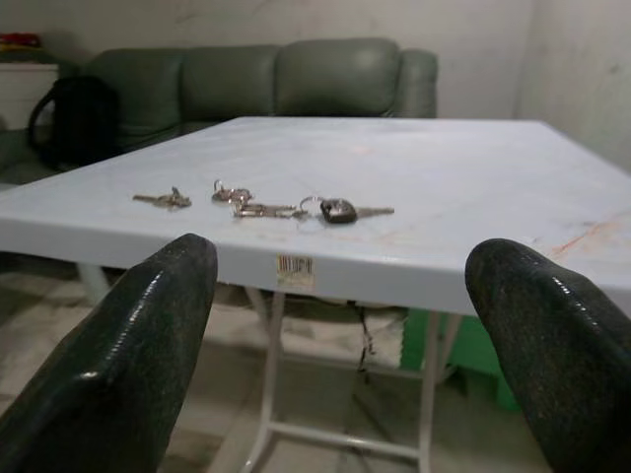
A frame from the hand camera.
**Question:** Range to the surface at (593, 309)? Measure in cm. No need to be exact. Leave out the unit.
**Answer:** 7

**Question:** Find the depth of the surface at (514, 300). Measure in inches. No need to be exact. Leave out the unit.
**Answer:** 3

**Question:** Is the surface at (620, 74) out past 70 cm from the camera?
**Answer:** Yes.

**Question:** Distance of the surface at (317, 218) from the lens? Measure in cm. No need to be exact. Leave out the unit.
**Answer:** 42

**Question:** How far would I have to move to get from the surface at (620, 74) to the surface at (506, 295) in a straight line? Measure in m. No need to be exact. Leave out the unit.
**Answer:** 1.09

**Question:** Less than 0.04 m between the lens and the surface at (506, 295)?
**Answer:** No.

